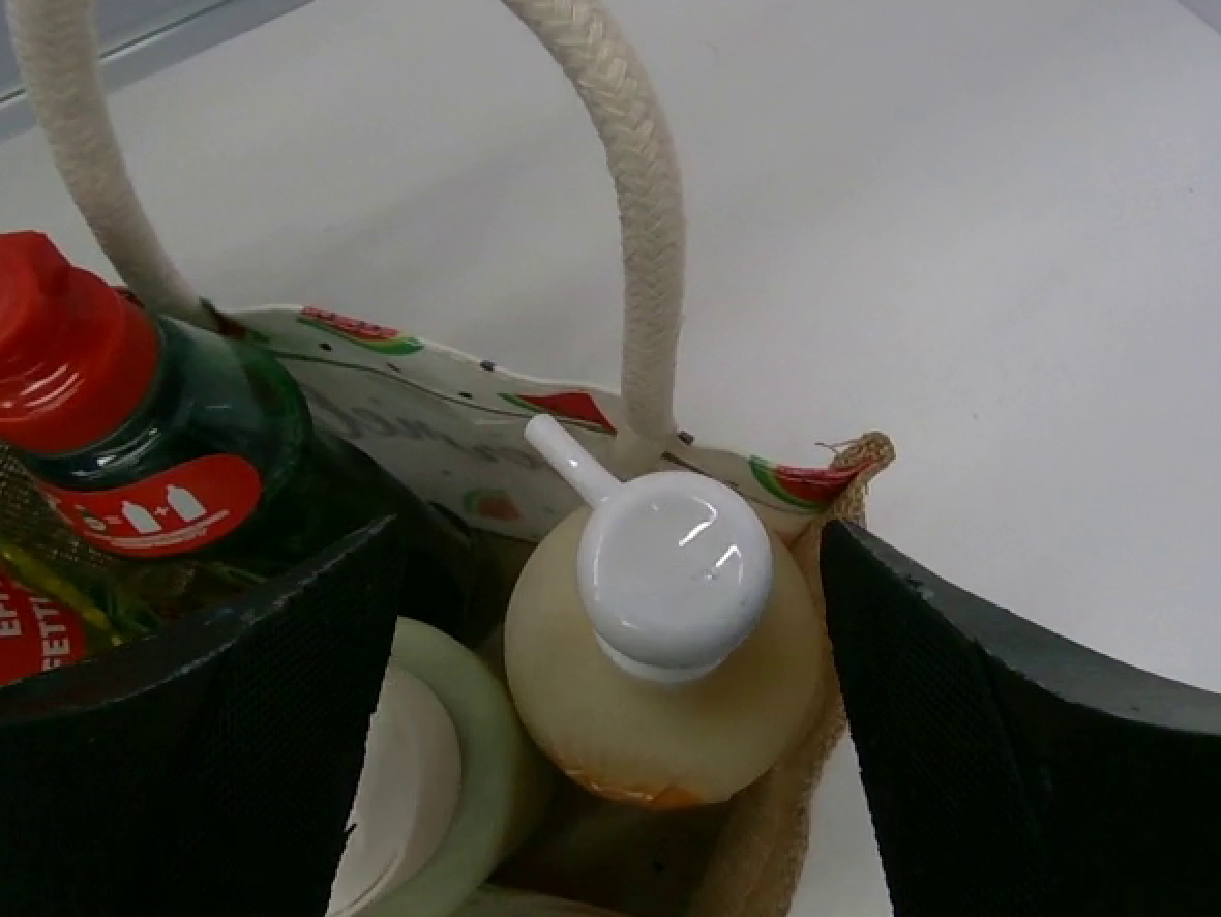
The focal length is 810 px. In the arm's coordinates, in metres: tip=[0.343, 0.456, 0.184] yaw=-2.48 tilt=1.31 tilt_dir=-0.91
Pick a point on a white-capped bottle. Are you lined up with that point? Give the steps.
White-capped bottle: at (663, 626)
Spot straight below the gripper: (608, 537)
Error right in the picture ≈ 0.008 m
Error up in the picture ≈ -0.020 m
Picture right, in the arm's axes = (cos(yaw), sin(yaw)) = (cos(-2.48), sin(-2.48)) = (-0.789, -0.614)
Picture up, in the arm's axes = (-sin(yaw), cos(yaw)) = (0.614, -0.789)
Move = error right × picture right + error up × picture up = 0.008 × (-0.789, -0.614) + (-0.020) × (0.614, -0.789) = (-0.019, 0.011) m
Goal = tip + move = (0.343, 0.456) + (-0.019, 0.011) = (0.324, 0.467) m
Distance to move = √((-0.019)² + 0.011²) = 0.022 m
Lined up (within 0.02 m)? 0.022 ≥ 0.02, so no
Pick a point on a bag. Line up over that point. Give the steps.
Bag: at (437, 415)
Spot straight below the gripper: (608, 537)
Error right in the picture ≈ -0.045 m
Error up in the picture ≈ 0.049 m
Picture right, in the arm's axes = (cos(yaw), sin(yaw)) = (cos(-2.48), sin(-2.48)) = (-0.789, -0.614)
Picture up, in the arm's axes = (-sin(yaw), cos(yaw)) = (0.614, -0.789)
Move = error right × picture right + error up × picture up = -0.045 × (-0.789, -0.614) + 0.049 × (0.614, -0.789) = (0.066, -0.011) m
Goal = tip + move = (0.343, 0.456) + (0.066, -0.011) = (0.409, 0.445) m
Distance to move = √(0.066² + (-0.011)²) = 0.067 m
Lined up before moving (within 0.02 m)? 0.067 ≥ 0.02, so no
